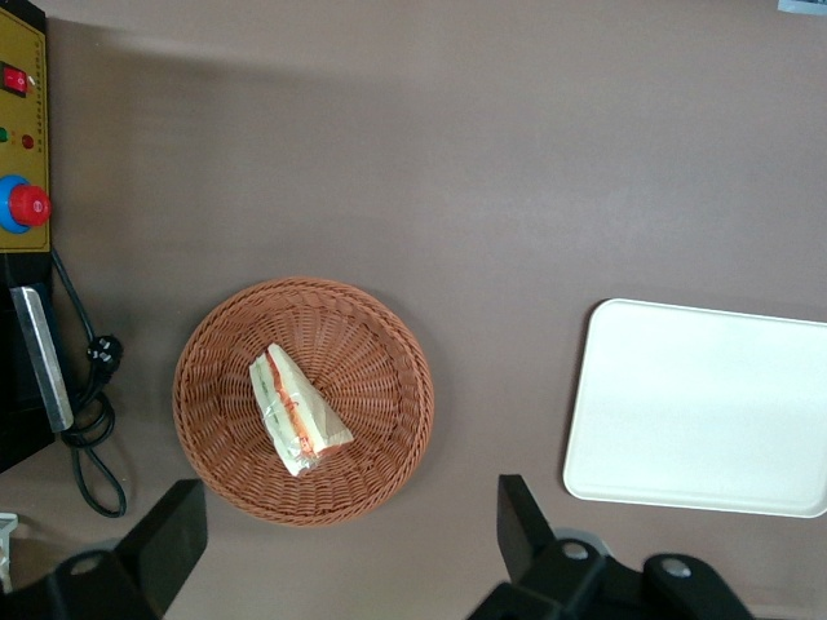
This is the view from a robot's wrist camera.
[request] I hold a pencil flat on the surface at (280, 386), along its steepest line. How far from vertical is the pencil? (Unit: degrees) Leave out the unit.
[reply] 46
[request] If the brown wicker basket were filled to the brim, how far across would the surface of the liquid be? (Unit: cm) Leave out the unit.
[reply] 27.6
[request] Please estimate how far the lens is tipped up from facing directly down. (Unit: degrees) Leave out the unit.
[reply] 8
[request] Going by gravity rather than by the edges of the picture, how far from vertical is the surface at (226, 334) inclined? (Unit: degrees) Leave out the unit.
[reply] 34
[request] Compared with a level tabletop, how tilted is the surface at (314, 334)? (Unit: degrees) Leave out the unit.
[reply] 1
